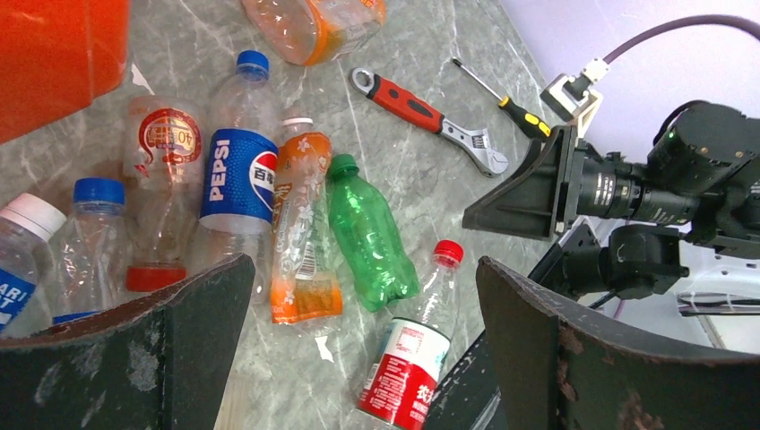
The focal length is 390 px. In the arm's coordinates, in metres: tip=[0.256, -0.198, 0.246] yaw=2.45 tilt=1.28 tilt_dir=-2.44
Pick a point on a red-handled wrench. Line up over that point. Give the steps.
Red-handled wrench: at (402, 103)
Going straight down, the gripper lands at: (237, 312)
Gap right in the image ~ 0.158 m
Gap up in the image ~ 0.261 m
Image right, in the arm's axes = (cos(yaw), sin(yaw)) = (cos(2.45), sin(2.45)) = (-0.770, 0.638)
Image up, in the arm's axes = (-sin(yaw), cos(yaw)) = (-0.638, -0.770)
Move = gap right * image right + gap up * image up = 0.158 * (-0.770, 0.638) + 0.261 * (-0.638, -0.770) = (-0.288, -0.100) m
New position = tip + move = (0.256, -0.198) + (-0.288, -0.100) = (-0.032, -0.298) m
Length of the move = sqrt((-0.288)**2 + (-0.100)**2) = 0.305 m
Lined up to begin with (within 0.02 m)? 0.305 >= 0.02, so no
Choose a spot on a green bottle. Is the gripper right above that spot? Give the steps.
Green bottle: at (362, 224)
Going straight down, the gripper lands at: (237, 312)
Gap right in the image ~ 0.092 m
Gap up in the image ~ 0.083 m
Image right, in the arm's axes = (cos(yaw), sin(yaw)) = (cos(2.45), sin(2.45)) = (-0.770, 0.638)
Image up, in the arm's axes = (-sin(yaw), cos(yaw)) = (-0.638, -0.770)
Move = gap right * image right + gap up * image up = 0.092 * (-0.770, 0.638) + 0.083 * (-0.638, -0.770) = (-0.124, -0.005) m
New position = tip + move = (0.256, -0.198) + (-0.124, -0.005) = (0.132, -0.203) m
Length of the move = sqrt((-0.124)**2 + (-0.005)**2) = 0.124 m
Lined up (within 0.02 m)? 0.124 >= 0.02, so no
